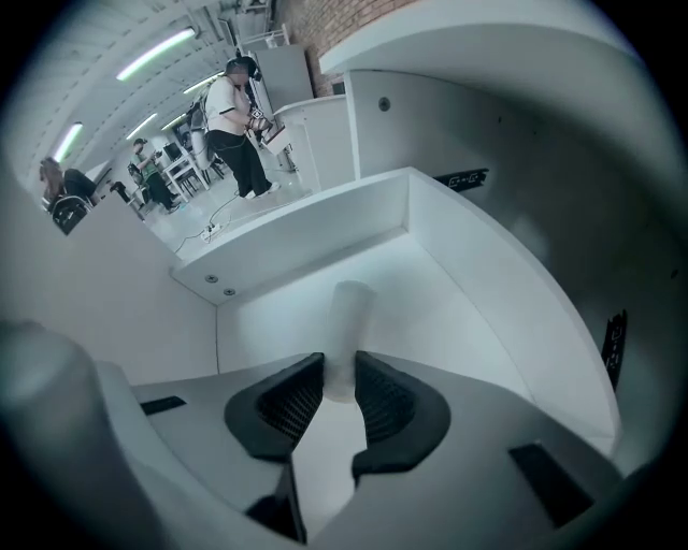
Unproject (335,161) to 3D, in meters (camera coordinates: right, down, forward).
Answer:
(-0.032, -0.546, 0.700)

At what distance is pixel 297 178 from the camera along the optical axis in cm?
170.4

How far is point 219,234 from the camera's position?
1.339m

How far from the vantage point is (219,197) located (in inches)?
71.29

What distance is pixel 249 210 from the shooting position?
1.478 metres

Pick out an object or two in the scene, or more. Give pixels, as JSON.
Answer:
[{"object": "open drawer", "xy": [324, 240]}]

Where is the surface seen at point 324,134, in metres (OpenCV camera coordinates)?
(-0.081, -0.611, 0.585)

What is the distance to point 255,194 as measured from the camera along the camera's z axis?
4.999 feet

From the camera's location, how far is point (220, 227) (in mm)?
1405

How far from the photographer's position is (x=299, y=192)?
1515 mm

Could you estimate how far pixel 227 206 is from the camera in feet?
5.292
